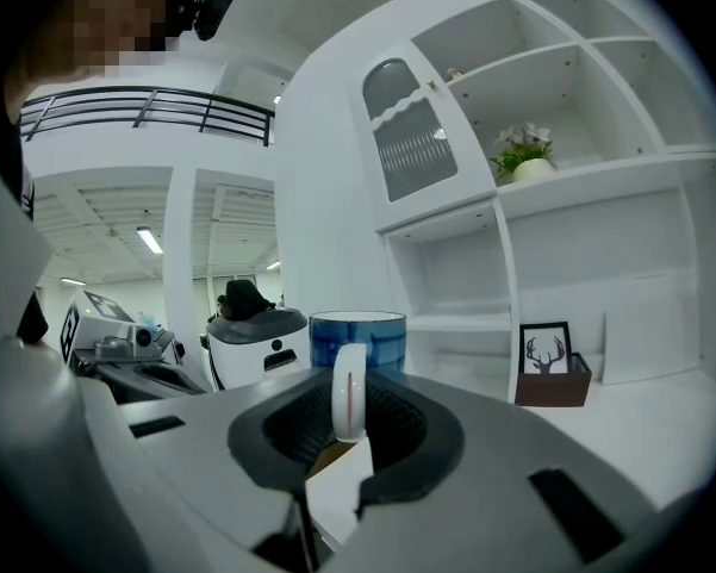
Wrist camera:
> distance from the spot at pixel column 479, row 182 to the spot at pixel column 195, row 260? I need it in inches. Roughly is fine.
213 in
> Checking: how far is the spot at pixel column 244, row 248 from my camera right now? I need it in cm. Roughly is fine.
376 cm
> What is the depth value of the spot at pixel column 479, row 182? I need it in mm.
281 mm
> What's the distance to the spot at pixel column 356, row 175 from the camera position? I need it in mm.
851 mm
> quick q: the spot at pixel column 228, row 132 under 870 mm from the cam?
no
